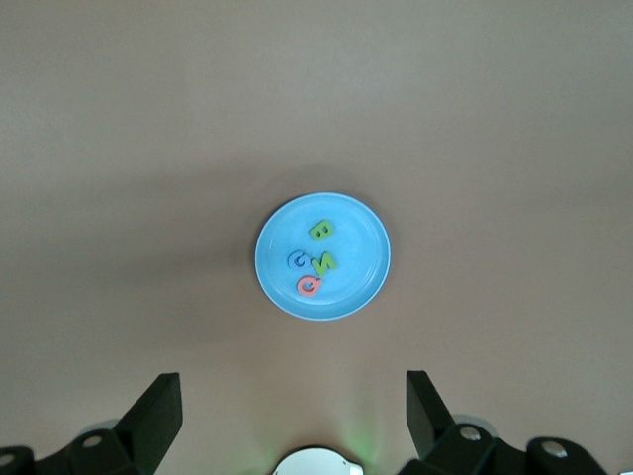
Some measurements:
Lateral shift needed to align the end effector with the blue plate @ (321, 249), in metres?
0.019 m right

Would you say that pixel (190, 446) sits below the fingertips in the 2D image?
yes

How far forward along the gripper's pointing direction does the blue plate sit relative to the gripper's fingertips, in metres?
0.408 m

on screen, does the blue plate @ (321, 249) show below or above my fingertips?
above

